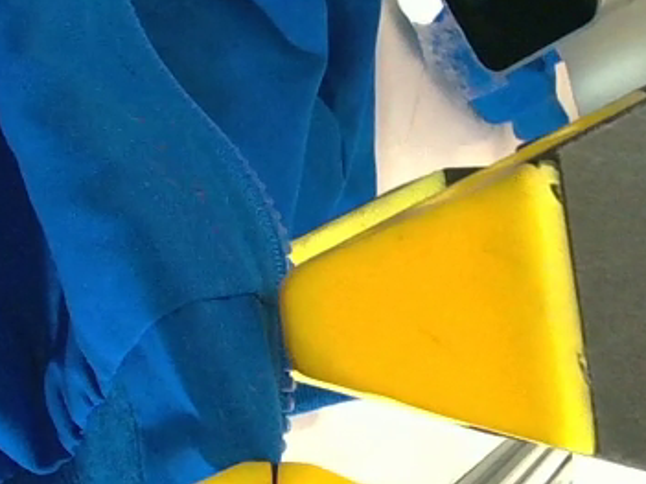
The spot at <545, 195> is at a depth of 9.0 cm.
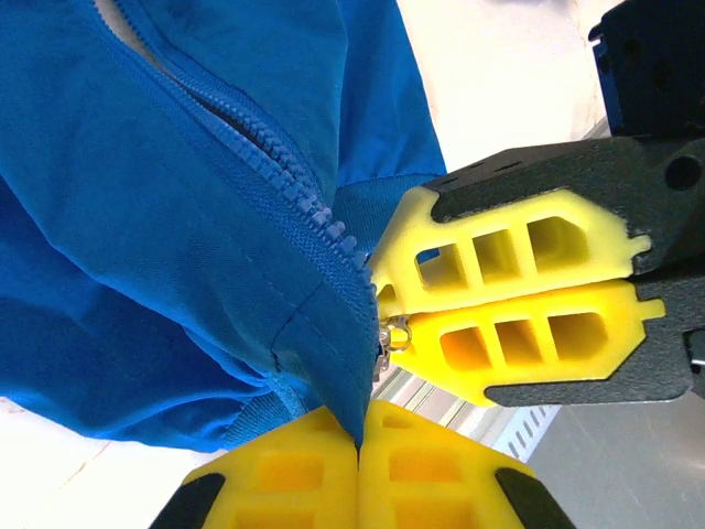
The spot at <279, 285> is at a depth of 9.8 cm.
